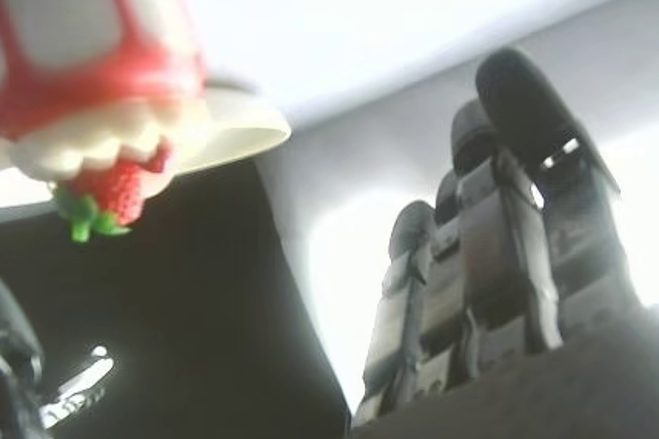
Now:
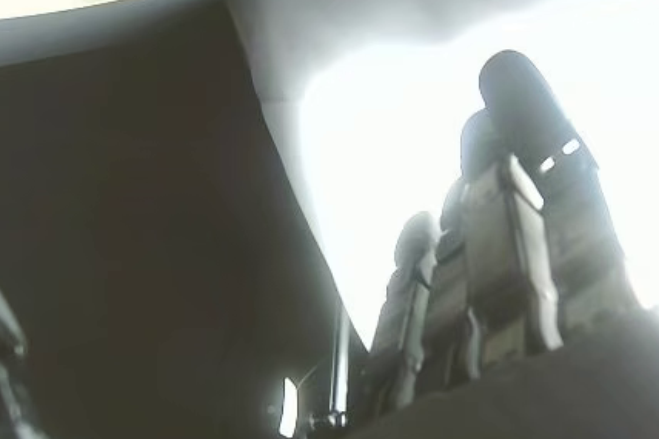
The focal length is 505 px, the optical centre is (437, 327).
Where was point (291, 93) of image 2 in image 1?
[306, 232]
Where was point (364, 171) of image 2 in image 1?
[370, 299]
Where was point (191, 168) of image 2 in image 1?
[213, 295]
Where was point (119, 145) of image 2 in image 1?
[149, 276]
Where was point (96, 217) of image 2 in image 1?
[122, 340]
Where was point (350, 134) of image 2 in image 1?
[358, 268]
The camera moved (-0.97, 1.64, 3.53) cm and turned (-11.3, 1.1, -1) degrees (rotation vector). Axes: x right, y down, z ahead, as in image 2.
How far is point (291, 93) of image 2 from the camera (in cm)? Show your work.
In image 1: (306, 232)
Lens distortion: small
With the camera's turn undone = (306, 232) rotated by (11.3, -1.1, 1) degrees = (290, 120)
Parallax in y = 120 - 93 = 27 px
Pixels from centre = 120 - 327 = -207 px
Depth = (focal length * move down - pixels from centre * move ahead) / parallax = (505 * 1.64 - (-207) * 3.53) / 27 = (828.2 - (-730.71)) / 27 = 1558.91 / 27 = 57.7 cm
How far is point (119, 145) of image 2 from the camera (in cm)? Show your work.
In image 1: (149, 276)
Lens distortion: small
With the camera's turn undone = (149, 276) rotated by (11.3, -1.1, 1) degrees = (125, 165)
Parallax in y = 165 - 145 = 20 px
Pixels from centre = 165 - 327 = -162 px
Depth = (focal length * move down - pixels from centre * move ahead) / parallax = (505 * 1.64 - (-162) * 3.53) / 20 = (828.2 - (-571.86)) / 20 = 1400.06 / 20 = 70.0 cm
